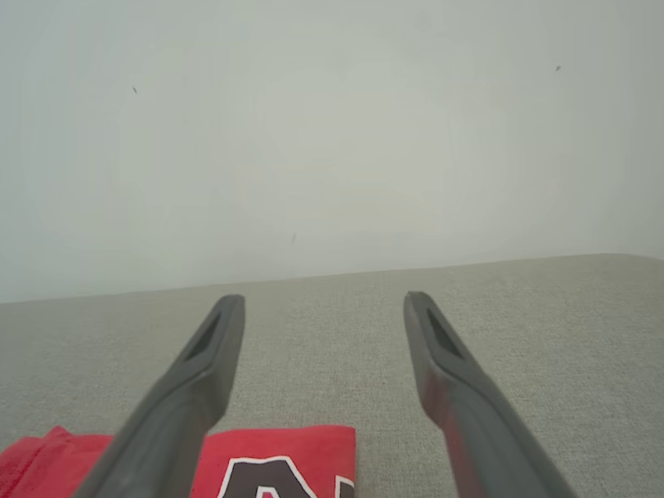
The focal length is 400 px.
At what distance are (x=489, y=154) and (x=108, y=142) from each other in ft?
1.838

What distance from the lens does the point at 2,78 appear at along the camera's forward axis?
60.6cm

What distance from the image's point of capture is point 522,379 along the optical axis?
0.280m

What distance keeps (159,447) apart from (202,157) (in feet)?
1.963

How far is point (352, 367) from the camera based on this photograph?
31.4 cm

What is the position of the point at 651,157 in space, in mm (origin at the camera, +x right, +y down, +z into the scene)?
(443, -128, 552)

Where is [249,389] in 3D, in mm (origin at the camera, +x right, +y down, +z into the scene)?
(-65, 110, 305)

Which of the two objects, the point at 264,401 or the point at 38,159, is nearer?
the point at 264,401

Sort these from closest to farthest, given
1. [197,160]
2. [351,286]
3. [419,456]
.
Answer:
[419,456], [351,286], [197,160]

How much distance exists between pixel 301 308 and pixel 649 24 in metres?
0.545

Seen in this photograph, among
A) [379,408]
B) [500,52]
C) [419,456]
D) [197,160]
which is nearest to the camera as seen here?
[419,456]

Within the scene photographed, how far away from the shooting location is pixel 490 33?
52.4 centimetres

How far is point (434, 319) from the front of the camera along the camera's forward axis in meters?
0.098

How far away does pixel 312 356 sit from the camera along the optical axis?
332 millimetres

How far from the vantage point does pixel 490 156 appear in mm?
576

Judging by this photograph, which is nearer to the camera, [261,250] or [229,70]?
[229,70]

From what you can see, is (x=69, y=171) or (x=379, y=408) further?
(x=69, y=171)

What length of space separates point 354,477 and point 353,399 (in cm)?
7.7

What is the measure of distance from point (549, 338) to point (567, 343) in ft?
0.046

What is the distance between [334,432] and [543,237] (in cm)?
51.5

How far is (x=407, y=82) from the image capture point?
1.816ft

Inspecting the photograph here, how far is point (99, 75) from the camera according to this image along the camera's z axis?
59.1 centimetres

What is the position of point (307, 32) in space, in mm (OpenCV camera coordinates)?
(-31, -278, 546)
